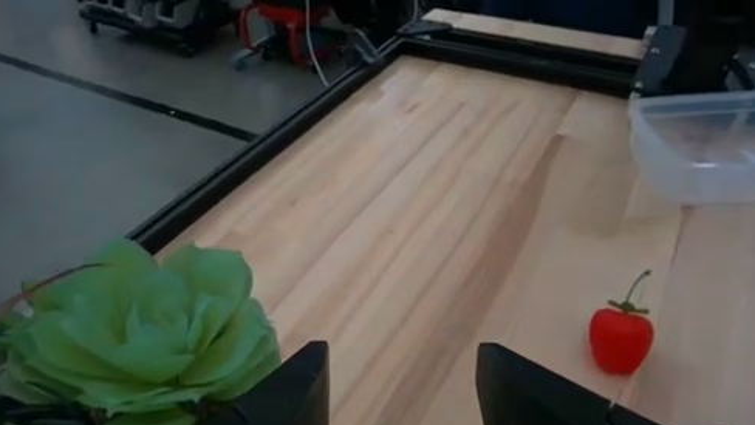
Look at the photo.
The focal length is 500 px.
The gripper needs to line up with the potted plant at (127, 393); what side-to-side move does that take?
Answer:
86 millimetres to the left to line up with the potted plant at (127, 393).
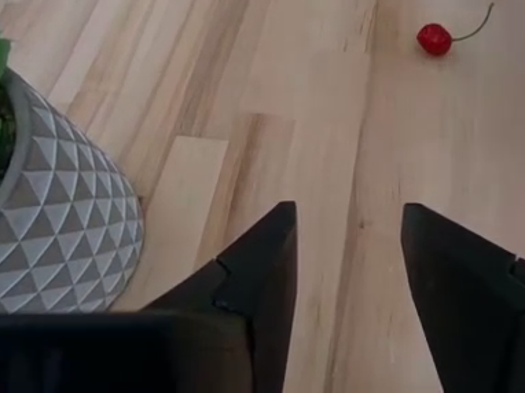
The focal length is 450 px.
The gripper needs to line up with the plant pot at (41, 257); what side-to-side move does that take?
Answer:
134 millimetres to the left to line up with the plant pot at (41, 257).
